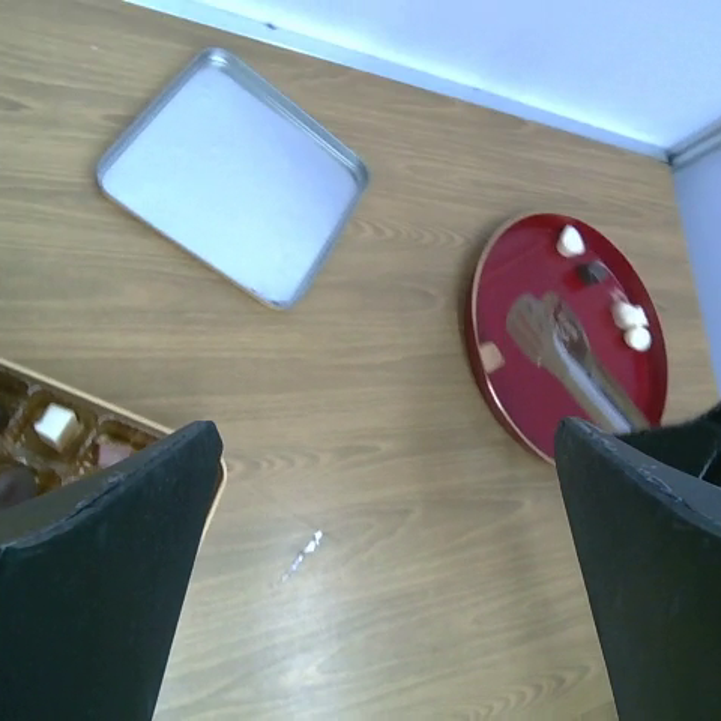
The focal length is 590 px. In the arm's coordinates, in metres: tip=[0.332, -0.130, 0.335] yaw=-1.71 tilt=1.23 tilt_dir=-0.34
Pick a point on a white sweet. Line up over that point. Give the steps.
White sweet: pixel (57, 427)
Spot straight below the gripper: (168, 505)
Gap right in the picture ≈ -0.078 m
Gap up in the picture ≈ 0.044 m
Picture right, in the arm's axes = (cos(yaw), sin(yaw)) = (cos(-1.71), sin(-1.71)) = (-0.139, -0.990)
Picture up, in the arm's axes = (-sin(yaw), cos(yaw)) = (0.990, -0.139)
Move = gap right × picture right + gap up × picture up = -0.078 × (-0.139, -0.990) + 0.044 × (0.990, -0.139) = (0.054, 0.071) m
Goal = tip + move = (0.332, -0.130) + (0.054, 0.071) = (0.386, -0.059) m
Length of the move = √(0.054² + 0.071²) = 0.089 m
Lined up before the move (within 0.02 m)? 0.089 ≥ 0.02, so no
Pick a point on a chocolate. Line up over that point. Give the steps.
Chocolate: pixel (14, 484)
Spot straight below the gripper: (168, 505)
Gap right in the picture ≈ -0.096 m
Gap up in the picture ≈ 0.009 m
Picture right, in the arm's axes = (cos(yaw), sin(yaw)) = (cos(-1.71), sin(-1.71)) = (-0.139, -0.990)
Picture up, in the arm's axes = (-sin(yaw), cos(yaw)) = (0.990, -0.139)
Move = gap right × picture right + gap up × picture up = -0.096 × (-0.139, -0.990) + 0.009 × (0.990, -0.139) = (0.022, 0.094) m
Goal = tip + move = (0.332, -0.130) + (0.022, 0.094) = (0.354, -0.036) m
Length of the move = √(0.022² + 0.094²) = 0.097 m
Lined up before the move (within 0.02 m)? 0.097 ≥ 0.02, so no
